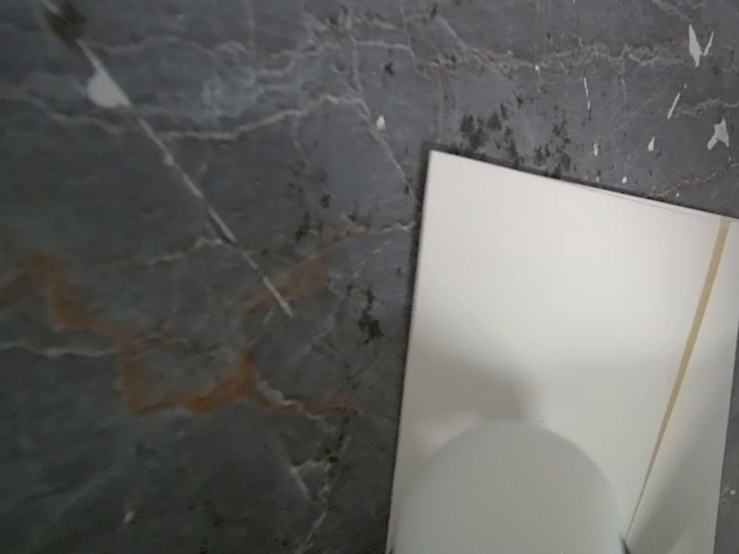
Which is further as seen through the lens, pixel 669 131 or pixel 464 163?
pixel 669 131

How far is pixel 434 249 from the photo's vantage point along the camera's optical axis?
0.097 meters

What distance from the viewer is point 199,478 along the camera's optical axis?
0.282 ft

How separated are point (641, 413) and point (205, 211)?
10.7 centimetres

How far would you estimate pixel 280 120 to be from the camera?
3.33 inches

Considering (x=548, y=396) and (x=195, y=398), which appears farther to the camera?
(x=548, y=396)

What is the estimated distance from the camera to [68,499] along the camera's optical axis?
0.264 ft

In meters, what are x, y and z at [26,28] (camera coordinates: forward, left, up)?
(0.073, 0.038, 0.027)

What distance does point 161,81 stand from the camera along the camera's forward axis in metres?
0.079

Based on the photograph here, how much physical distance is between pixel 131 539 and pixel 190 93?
56 mm

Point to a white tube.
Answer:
(508, 546)

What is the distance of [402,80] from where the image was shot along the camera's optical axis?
0.091 meters

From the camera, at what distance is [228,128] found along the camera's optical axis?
0.082 meters

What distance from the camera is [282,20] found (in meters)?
0.083

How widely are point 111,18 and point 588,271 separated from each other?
92 mm

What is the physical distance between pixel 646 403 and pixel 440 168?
8.0cm

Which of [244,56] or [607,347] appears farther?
[607,347]

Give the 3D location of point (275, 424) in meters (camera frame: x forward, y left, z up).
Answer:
(0.090, 0.013, -0.021)
